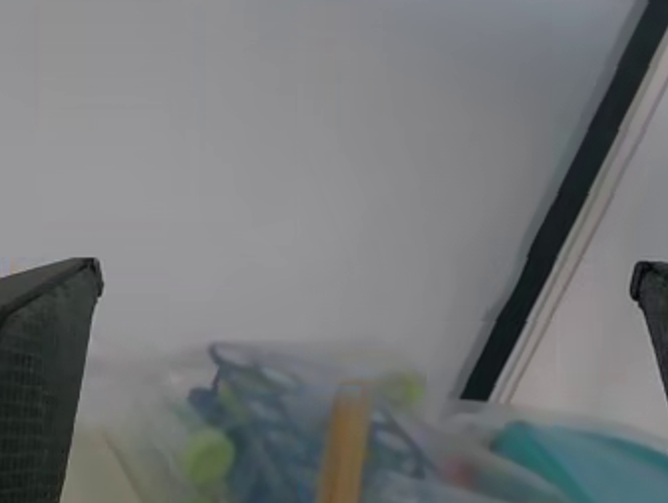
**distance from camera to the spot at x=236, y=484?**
approx. 479 millimeters

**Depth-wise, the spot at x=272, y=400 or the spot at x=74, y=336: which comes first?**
the spot at x=74, y=336

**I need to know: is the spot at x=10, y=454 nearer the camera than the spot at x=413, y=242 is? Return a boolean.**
true

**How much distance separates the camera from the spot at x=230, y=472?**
approx. 487 millimeters

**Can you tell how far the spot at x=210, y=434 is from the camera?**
approx. 512 millimeters

